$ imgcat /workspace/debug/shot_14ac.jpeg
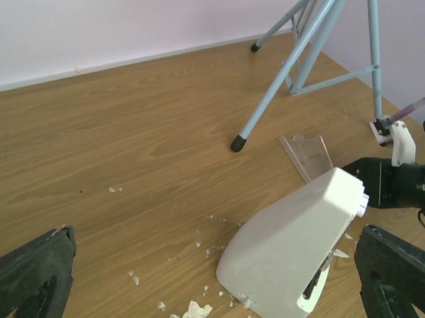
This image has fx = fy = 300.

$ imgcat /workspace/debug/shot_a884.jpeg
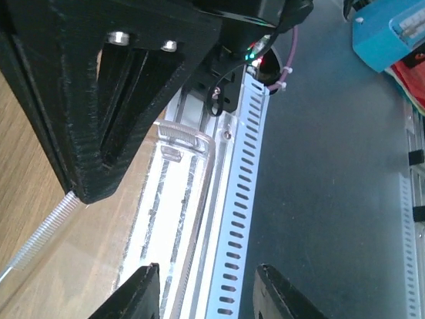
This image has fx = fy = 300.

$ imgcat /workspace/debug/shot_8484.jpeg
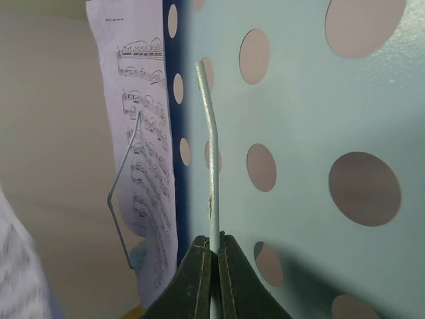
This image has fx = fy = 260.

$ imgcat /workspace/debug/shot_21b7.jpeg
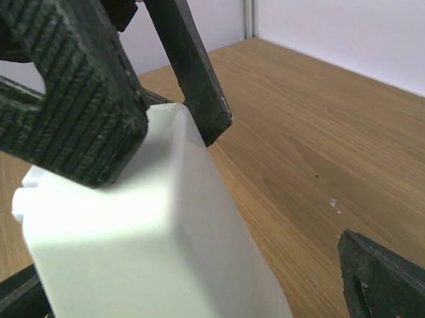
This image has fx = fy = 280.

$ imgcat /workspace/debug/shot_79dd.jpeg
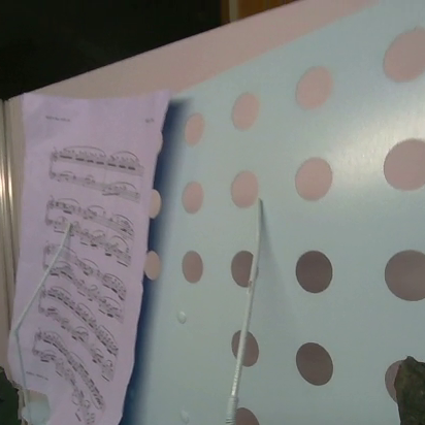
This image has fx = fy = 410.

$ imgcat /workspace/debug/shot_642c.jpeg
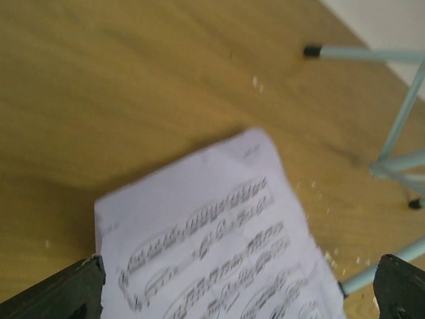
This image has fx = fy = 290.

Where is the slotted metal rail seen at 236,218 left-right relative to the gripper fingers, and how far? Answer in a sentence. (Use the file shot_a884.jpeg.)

The left-right offset of the slotted metal rail seen at 236,218 with respect to the end effector is 34 mm right.

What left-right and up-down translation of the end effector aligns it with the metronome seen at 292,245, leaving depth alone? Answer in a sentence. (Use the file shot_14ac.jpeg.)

Lining the jaws up with the metronome seen at 292,245 requires a translation of 69 mm right and 121 mm down.

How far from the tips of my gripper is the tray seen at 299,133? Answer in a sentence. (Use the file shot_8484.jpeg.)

Distance from the claw tips to the tray seen at 299,133 is estimated at 51 mm.

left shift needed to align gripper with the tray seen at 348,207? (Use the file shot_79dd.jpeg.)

No

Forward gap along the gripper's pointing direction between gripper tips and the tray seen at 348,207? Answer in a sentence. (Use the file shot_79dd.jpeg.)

Ignoring sideways offset, the tray seen at 348,207 is ahead of the fingertips along the gripper's axis by 91 mm.

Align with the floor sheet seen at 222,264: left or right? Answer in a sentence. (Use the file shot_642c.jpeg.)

The side of the gripper that the floor sheet seen at 222,264 is on is the left.

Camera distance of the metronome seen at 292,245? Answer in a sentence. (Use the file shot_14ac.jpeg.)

The z-distance from the camera to the metronome seen at 292,245 is 254 mm.

